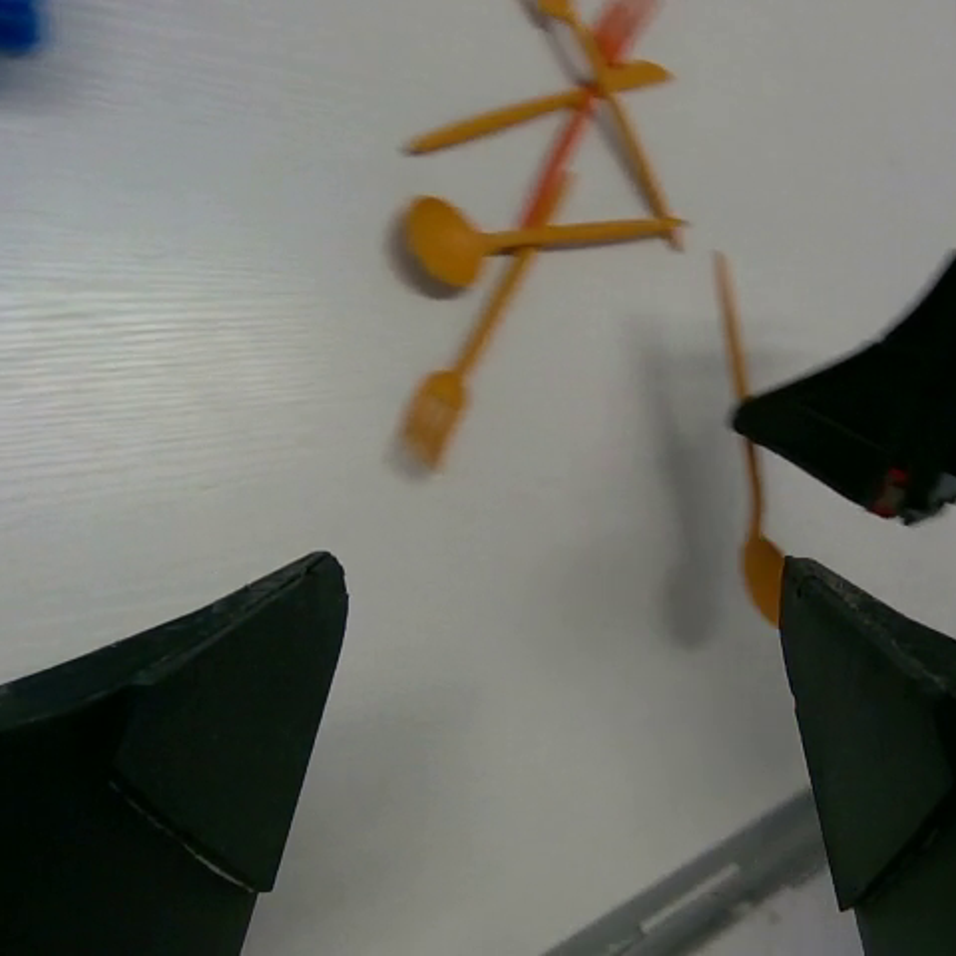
- fingertip distance (the orange spoon near (x=763, y=558)): 24.3 cm
